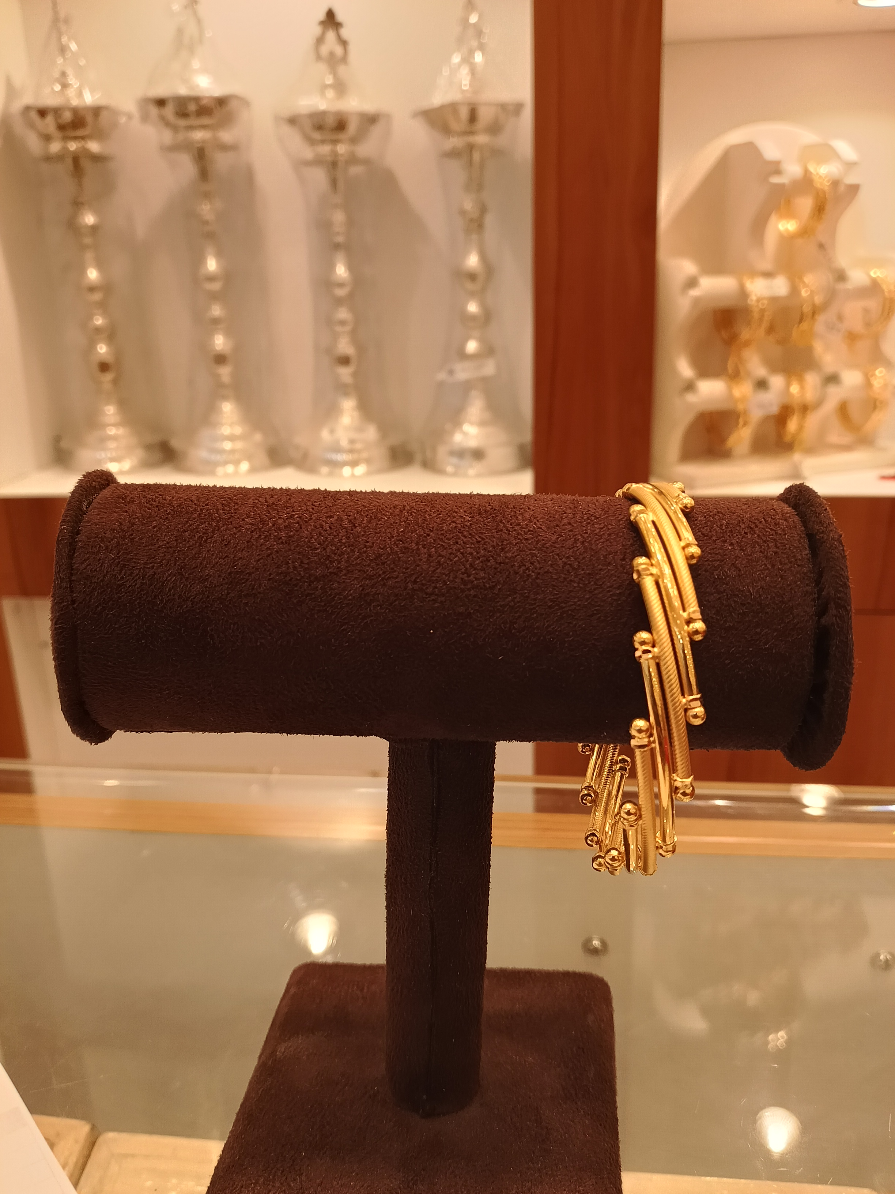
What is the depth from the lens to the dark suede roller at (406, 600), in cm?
17.8
